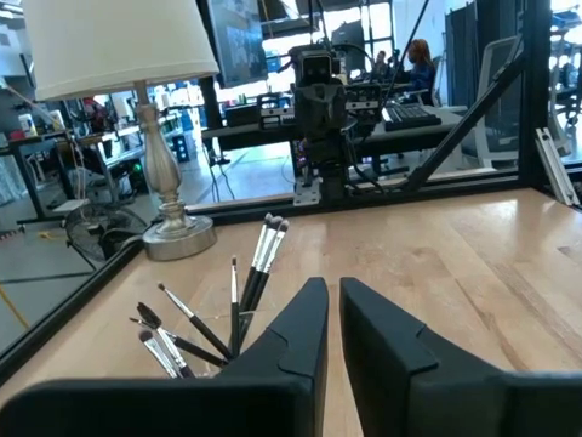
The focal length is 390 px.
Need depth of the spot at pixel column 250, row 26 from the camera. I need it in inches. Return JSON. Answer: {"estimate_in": 53.1}
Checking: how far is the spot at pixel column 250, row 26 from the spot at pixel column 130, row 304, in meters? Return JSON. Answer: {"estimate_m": 1.115}
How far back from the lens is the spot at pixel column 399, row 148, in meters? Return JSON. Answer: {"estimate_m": 1.093}
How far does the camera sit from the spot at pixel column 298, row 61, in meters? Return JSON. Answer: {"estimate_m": 0.603}
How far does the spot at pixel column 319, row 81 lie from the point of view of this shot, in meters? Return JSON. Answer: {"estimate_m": 0.600}
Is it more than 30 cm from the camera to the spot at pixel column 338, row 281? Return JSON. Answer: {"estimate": true}
